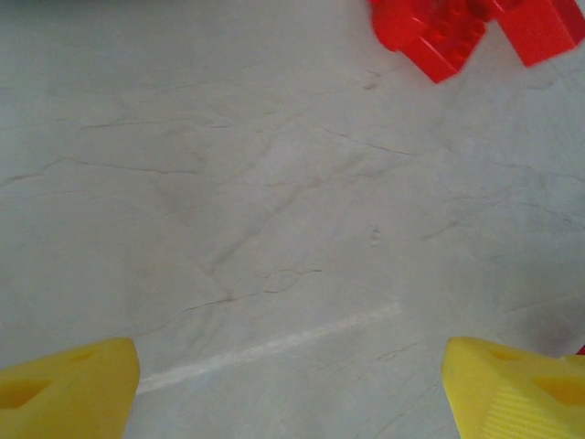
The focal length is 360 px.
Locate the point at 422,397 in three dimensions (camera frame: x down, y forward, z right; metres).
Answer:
(0.109, 0.221, 0.084)

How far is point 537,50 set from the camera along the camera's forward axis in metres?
0.215

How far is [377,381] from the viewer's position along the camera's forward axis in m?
0.212

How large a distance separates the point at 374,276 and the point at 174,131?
0.441 ft

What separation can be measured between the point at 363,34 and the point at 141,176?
14.2cm

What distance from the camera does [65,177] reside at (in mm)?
164

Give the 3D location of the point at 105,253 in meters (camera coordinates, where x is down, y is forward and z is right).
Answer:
(0.016, 0.170, -0.087)

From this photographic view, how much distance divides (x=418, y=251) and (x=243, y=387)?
12.6cm

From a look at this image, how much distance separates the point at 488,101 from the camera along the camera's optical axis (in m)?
0.222

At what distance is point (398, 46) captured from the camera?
197 mm

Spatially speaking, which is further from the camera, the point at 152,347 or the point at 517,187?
the point at 517,187

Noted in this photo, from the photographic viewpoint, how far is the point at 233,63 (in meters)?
0.181

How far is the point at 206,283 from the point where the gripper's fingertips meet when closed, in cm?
10.0

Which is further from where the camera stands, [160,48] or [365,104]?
[365,104]

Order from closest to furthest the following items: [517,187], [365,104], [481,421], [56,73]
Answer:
[481,421] < [56,73] < [365,104] < [517,187]

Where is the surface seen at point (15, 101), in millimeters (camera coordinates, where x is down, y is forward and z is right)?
(-53, 158, -121)

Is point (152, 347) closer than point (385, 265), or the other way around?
point (152, 347)

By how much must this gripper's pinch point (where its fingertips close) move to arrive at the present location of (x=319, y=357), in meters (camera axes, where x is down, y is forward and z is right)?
(0.042, 0.109, 0.017)

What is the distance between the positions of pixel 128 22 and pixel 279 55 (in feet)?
0.242

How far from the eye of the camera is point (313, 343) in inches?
7.87

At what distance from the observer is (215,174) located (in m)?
0.182

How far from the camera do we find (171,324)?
7.07 inches

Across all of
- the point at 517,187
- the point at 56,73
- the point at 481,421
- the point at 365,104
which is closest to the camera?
the point at 481,421

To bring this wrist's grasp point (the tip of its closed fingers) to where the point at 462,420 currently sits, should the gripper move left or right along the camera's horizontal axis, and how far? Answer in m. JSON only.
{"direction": "right", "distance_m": 0.041}

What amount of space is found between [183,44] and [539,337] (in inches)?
11.28

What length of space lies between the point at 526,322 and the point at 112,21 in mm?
300

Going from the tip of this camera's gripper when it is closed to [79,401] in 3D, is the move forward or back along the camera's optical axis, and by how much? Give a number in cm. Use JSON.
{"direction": "back", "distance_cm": 2.4}
